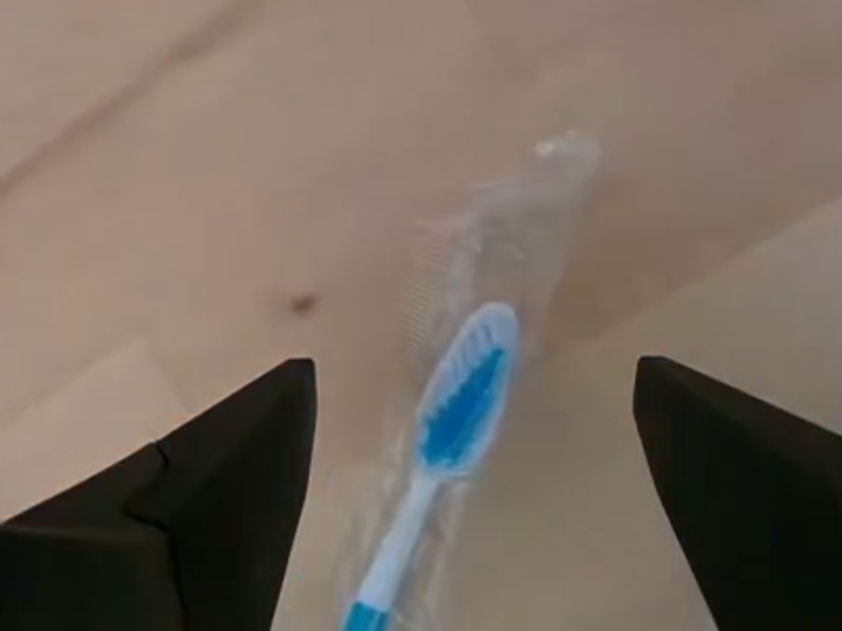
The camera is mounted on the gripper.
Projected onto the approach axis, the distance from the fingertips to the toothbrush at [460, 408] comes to 1.7 cm.
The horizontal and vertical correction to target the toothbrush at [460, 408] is 0.0 cm left and 1.6 cm down.
